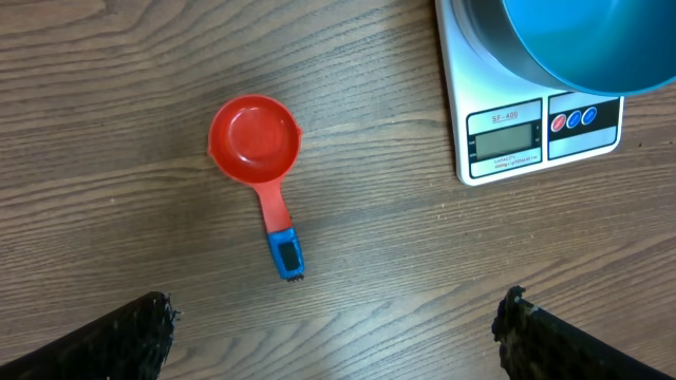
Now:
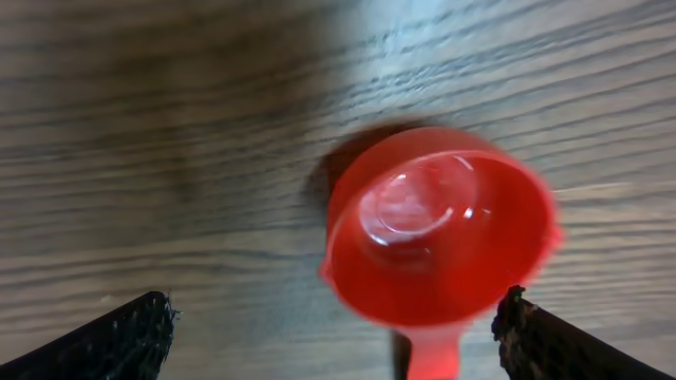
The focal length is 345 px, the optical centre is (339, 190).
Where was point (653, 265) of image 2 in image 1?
[387, 165]
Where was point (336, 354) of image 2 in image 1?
[236, 230]
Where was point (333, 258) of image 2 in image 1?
[213, 144]
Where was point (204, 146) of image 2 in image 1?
[163, 115]
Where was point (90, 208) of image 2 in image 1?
[109, 149]
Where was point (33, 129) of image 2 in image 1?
[88, 112]
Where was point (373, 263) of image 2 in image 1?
[241, 163]
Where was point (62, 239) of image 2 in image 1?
[94, 166]
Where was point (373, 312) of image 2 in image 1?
[237, 176]
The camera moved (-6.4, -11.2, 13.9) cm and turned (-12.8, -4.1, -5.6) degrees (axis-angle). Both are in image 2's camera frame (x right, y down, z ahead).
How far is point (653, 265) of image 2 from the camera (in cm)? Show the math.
Match in image 1: (387, 165)
Lens distortion: small
With the camera's turn undone = (387, 165) rotated by (12.8, 4.1, 5.6) degrees = (421, 91)
Shift in x = 421 - 653 = -232 px
Pixels from centre = 421 - 339 = 82 px
Depth = (focal length * move right - pixels from centre * move ahead) / shift = (345 * (-6.4) - 82 * 13.9) / (-232) = (-2208 - 1139.8) / (-232) = -3347.8 / (-232) = 14.4 cm
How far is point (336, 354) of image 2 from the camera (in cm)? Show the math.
Match in image 1: (236, 230)
Lens distortion: small
With the camera's turn undone = (236, 230) rotated by (12.8, 4.1, 5.6) degrees = (263, 144)
Shift in y = 144 - 354 = -210 px
Pixels from centre = 144 - 190 = -46 px
Depth = (focal length * move down - pixels from centre * move ahead) / shift = (345 * (-11.2) - (-46) * 13.9) / (-210) = (-3864 - (-639.4)) / (-210) = -3224.6 / (-210) = 15.4 cm
